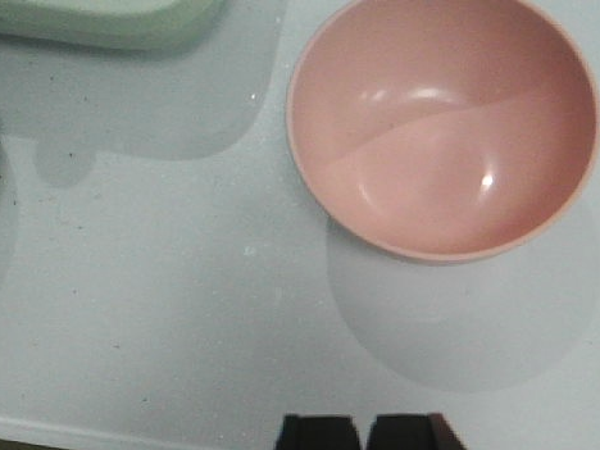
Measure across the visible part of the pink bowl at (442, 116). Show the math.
Physical span ≈ 13.3 cm
Opposite edges: (289, 130), (598, 130)
Span in pixels = 598 - 289 = 309 px
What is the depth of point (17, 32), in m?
0.32
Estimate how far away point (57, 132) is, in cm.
33.3
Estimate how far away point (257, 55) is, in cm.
34.4
